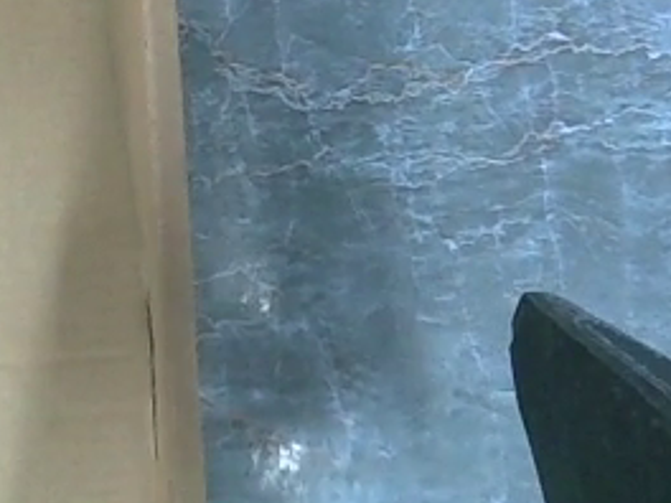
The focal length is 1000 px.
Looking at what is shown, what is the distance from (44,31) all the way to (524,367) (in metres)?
0.115

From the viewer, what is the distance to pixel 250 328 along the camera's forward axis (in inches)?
8.21

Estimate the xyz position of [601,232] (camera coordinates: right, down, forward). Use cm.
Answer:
(5.7, -0.5, 22.2)

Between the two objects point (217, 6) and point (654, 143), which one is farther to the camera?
point (654, 143)

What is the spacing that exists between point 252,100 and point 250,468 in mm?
77

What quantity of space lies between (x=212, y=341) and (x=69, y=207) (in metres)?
0.040

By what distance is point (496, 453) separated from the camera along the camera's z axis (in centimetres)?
22.1

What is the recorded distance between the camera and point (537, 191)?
21.8 centimetres

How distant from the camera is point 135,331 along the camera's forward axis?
202mm

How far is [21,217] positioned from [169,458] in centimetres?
7.3

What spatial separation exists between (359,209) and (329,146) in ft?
0.049

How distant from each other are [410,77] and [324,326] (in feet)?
0.183

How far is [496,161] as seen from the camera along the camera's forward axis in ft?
0.709

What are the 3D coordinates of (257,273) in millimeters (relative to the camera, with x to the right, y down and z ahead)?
(-17, 4, 208)

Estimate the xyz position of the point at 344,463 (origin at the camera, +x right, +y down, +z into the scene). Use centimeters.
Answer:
(0.1, 4.4, 21.5)

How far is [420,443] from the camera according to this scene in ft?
0.714

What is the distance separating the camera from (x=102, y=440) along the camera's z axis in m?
0.203

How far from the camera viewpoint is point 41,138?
0.195 meters

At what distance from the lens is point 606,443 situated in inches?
4.61
